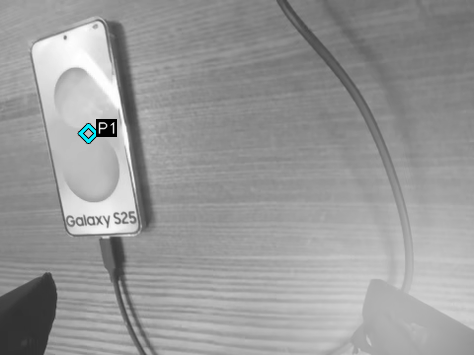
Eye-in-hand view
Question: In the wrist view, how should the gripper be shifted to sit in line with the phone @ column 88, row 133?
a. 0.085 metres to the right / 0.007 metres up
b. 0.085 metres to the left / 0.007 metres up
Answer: b

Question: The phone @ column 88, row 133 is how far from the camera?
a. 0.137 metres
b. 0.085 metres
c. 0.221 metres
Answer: c

